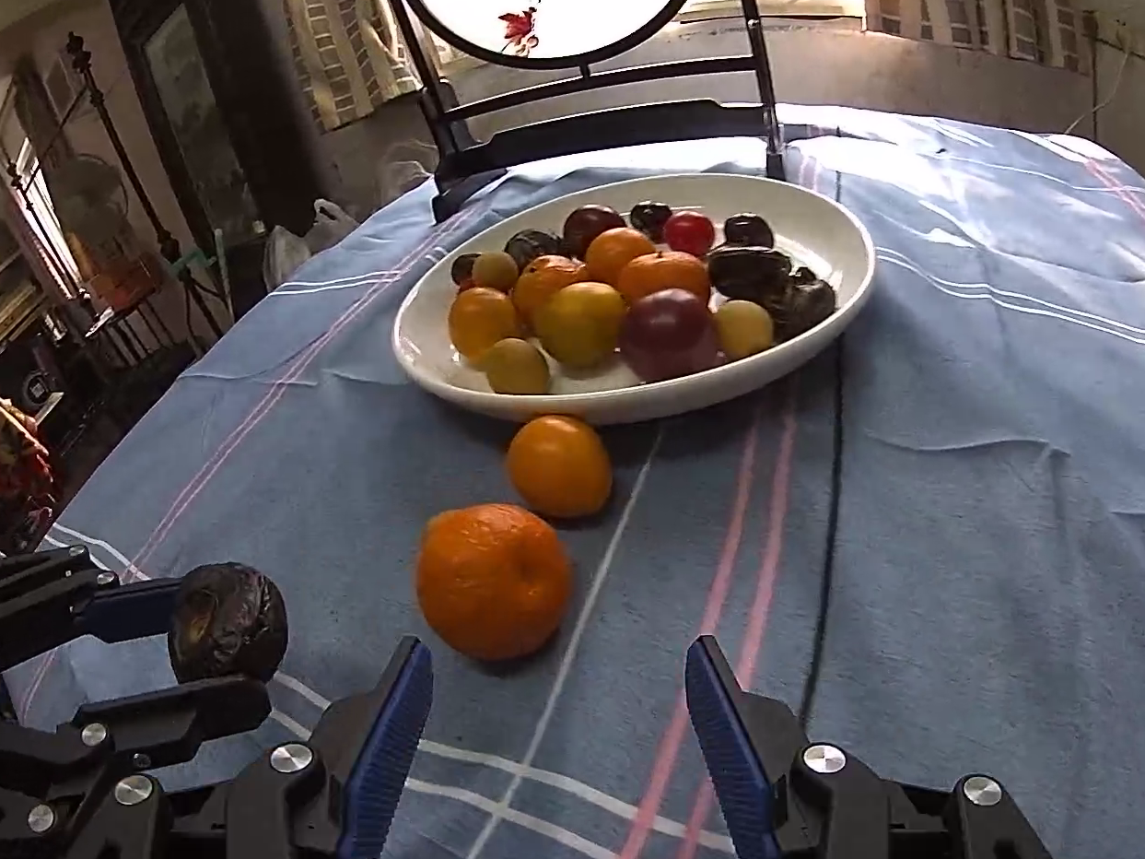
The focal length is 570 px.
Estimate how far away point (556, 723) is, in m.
0.153
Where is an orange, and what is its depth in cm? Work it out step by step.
Pixel: (493, 574)
Endpoints: (415, 582), (571, 582)
Size in the image = 571 - 415 = 156 px
Physical size ≈ 4.5 cm
Depth = focal length * physical size / size in the image = 570 * 4.5 / 156 = 16.4 cm
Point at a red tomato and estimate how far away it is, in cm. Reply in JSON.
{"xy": [687, 232], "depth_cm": 29.1}
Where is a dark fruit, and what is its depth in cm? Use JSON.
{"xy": [667, 336], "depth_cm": 20.6}
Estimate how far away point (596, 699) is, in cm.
15.5
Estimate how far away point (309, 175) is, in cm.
136.5
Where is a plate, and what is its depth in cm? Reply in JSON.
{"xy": [815, 229], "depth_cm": 26.8}
